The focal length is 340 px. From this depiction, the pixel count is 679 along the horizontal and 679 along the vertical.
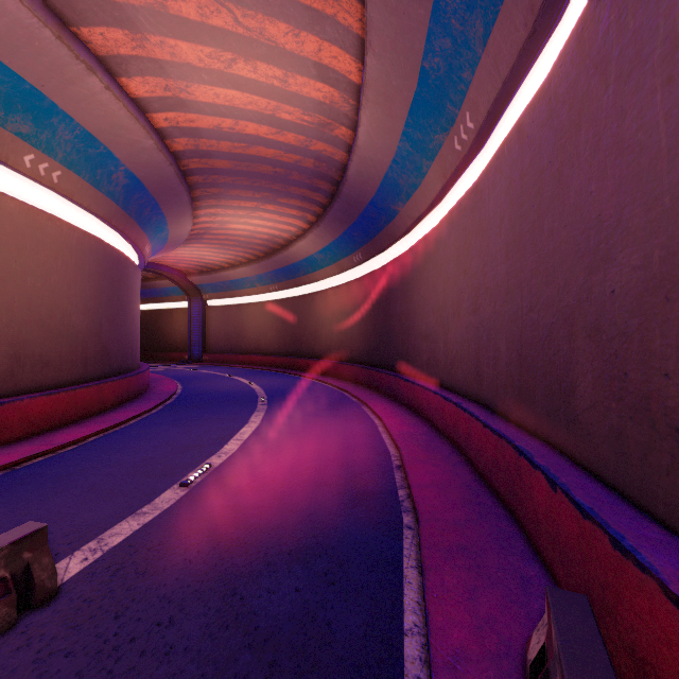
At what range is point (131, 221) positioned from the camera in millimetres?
17109

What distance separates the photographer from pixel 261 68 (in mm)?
11102

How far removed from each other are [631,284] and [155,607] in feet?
21.8

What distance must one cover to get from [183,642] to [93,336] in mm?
14645

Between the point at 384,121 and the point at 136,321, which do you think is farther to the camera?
the point at 136,321

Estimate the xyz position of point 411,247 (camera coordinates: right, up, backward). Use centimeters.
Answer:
(346, 443, -1639)

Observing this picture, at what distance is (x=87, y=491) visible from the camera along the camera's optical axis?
7.18 metres

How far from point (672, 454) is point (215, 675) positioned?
4.80 metres

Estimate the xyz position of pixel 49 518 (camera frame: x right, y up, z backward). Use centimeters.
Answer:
(-522, -322, -611)

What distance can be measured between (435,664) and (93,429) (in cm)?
1260

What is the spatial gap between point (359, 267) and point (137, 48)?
56.2ft

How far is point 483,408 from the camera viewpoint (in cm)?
882

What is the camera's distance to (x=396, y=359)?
1867 cm

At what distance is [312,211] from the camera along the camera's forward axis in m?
22.7

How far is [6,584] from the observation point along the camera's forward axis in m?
3.84

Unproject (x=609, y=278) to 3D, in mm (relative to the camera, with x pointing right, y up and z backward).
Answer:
(3293, 744, -4141)

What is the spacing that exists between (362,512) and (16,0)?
13630mm

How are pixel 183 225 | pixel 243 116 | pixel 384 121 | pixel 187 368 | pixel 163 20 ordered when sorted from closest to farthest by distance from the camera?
pixel 163 20 < pixel 384 121 < pixel 243 116 < pixel 183 225 < pixel 187 368

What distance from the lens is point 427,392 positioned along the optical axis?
12789 mm

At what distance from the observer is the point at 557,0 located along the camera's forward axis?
5352 mm

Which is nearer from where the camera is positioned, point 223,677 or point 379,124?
point 223,677

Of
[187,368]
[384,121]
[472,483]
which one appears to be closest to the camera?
[472,483]
